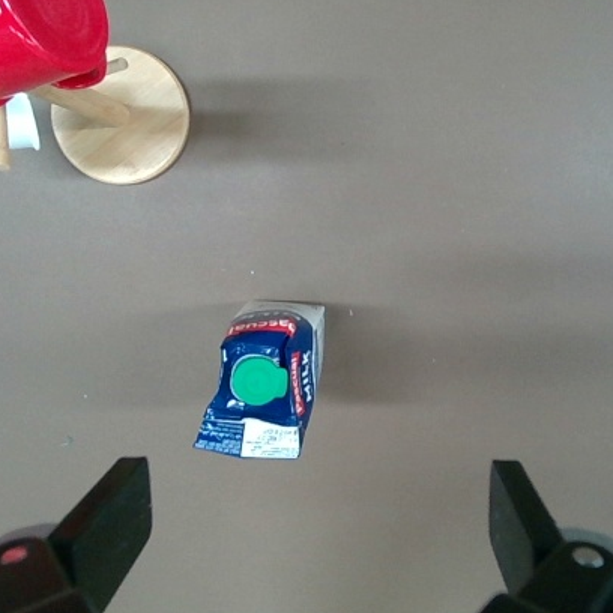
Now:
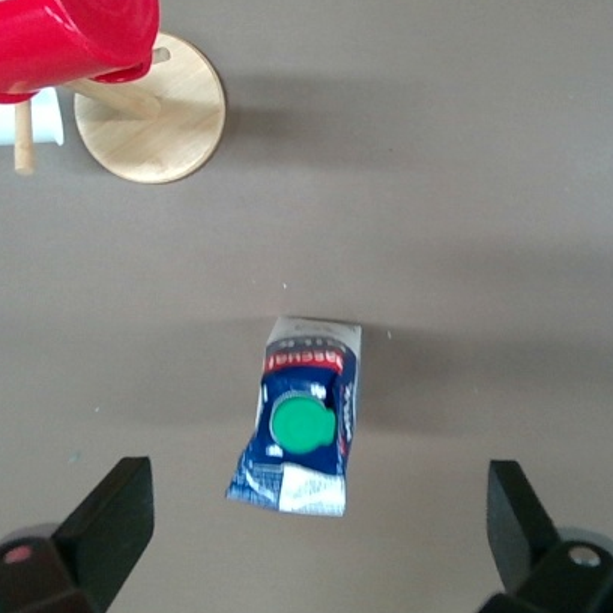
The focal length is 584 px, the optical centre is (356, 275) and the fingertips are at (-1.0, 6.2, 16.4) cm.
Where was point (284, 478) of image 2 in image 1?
[245, 429]
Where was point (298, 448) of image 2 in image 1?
[255, 401]
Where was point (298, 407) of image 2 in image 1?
[254, 365]
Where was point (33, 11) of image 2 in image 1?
[0, 30]
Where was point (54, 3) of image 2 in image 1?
[16, 23]
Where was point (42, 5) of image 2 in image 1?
[7, 24]
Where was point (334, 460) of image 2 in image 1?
[288, 412]
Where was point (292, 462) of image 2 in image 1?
[252, 415]
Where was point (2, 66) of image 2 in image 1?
out of view
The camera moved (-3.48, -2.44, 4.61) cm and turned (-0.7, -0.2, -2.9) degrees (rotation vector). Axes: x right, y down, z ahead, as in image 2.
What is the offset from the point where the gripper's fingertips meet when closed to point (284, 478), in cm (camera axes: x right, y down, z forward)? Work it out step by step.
In image 1: (245, 429)
Lens distortion: small
Without the rotation = (245, 429) rotated by (0.7, 0.2, 2.9) degrees = (240, 416)
Shift in y = 416 - 478 = -62 px
Pixels from centre = 416 - 275 = 141 px
Depth = (focal length · move down - pixels from centre · move ahead) / shift = (584 · (-2.44) - 141 · 4.61) / (-62) = (-1424.96 - 650.01) / (-62) = -2074.97 / (-62) = 33.5 cm
Right of the camera = (x - centre x) · depth / focal length = (284 - 356) · 33.5 / 584 = -4.1 cm
Down from the camera = (y - centre y) · depth / focal length = (478 - 275) · 33.5 / 584 = 11.6 cm
Offset = (right, down, depth) - fingertips = (-4.1, 11.6, 33.5) - (-1.0, 6.2, 16.4) = (-3.1, 5.4, 17.1) cm
If I closed now, would that point be between the fingertips? no
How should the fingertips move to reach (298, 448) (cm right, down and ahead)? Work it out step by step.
In image 1: (255, 401)
Lens distortion: small
Without the rotation = (255, 401) rotated by (0.7, 0.2, 2.9) degrees = (251, 388)
Shift in y = 388 - 448 = -60 px
Pixels from centre = 388 - 275 = 113 px
Depth = (focal length · move down - pixels from centre · move ahead) / shift = (584 · (-2.44) - 113 · 4.61) / (-60) = (-1424.96 - 520.93) / (-60) = -1945.89 / (-60) = 32.4 cm
Right of the camera = (x - centre x) · depth / focal length = (298 - 356) · 32.4 / 584 = -3.2 cm
Down from the camera = (y - centre y) · depth / focal length = (448 - 275) · 32.4 / 584 = 9.6 cm
Offset = (right, down, depth) - fingertips = (-3.2, 9.6, 32.4) - (-1.0, 6.2, 16.4) = (-2.2, 3.4, 16.0) cm
If I closed now, would that point be between the fingertips? no
